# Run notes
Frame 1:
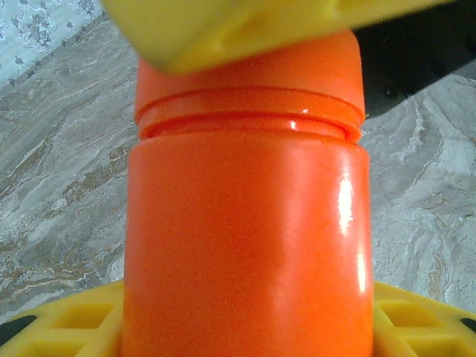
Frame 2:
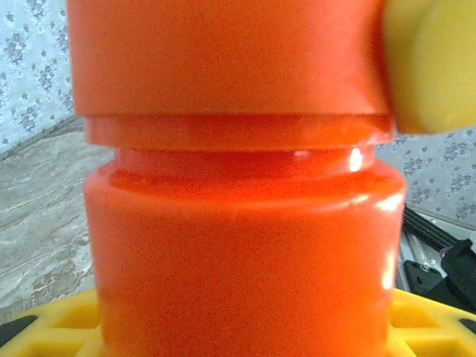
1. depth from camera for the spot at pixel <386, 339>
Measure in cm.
~5.8 cm
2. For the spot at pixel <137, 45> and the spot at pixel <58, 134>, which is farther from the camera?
the spot at pixel <58, 134>
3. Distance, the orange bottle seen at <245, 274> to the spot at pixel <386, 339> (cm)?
~3.5 cm
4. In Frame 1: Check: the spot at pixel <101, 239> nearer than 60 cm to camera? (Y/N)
Y
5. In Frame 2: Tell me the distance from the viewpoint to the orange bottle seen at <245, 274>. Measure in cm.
~4.6 cm
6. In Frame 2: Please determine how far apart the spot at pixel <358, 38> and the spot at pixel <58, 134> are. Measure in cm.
~67.8 cm
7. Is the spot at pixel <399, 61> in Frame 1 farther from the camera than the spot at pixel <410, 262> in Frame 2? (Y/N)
N
